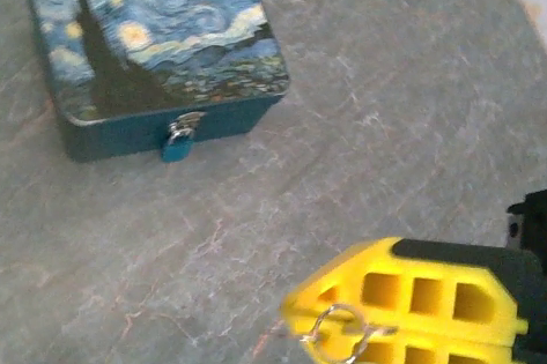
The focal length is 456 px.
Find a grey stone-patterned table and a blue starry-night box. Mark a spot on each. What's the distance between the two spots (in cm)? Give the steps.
Grey stone-patterned table: pixel (23, 266), depth ≈ 32.3 cm
Blue starry-night box: pixel (155, 38), depth ≈ 32.4 cm
Gap in the image plane ≈ 18.8 cm
Depth gap = 32.4 - 32.3 = 0.1 cm
Straight-line distance = √(gap in the image plane² + depth gap²) = √(18.8² + 0.1²) = 18.8 cm
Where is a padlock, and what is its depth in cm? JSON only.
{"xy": [178, 146], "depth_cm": 36.7}
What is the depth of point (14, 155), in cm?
34.0
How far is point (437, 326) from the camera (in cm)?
12.2
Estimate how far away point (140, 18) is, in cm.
32.4
